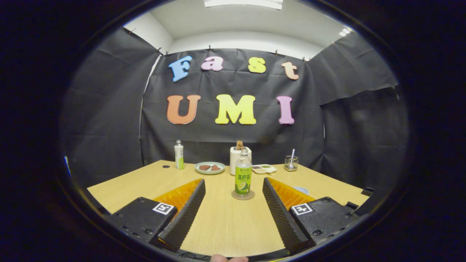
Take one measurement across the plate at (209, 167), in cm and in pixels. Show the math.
True span ≈ 19.8 cm
Opposite edges: (194, 168), (225, 168)
Apparent span = 225 - 194 = 31 px
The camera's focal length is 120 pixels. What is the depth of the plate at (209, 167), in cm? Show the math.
Distance = focal length · true span / apparent span = 120 · 19.8 / 31 = 76.6 cm
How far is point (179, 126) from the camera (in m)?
0.894
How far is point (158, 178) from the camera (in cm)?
45.4
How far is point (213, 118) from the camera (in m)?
0.933
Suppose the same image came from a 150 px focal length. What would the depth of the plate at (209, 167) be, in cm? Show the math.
Distance = focal length · true span / apparent span = 150 · 19.8 / 31 = 95.8 cm
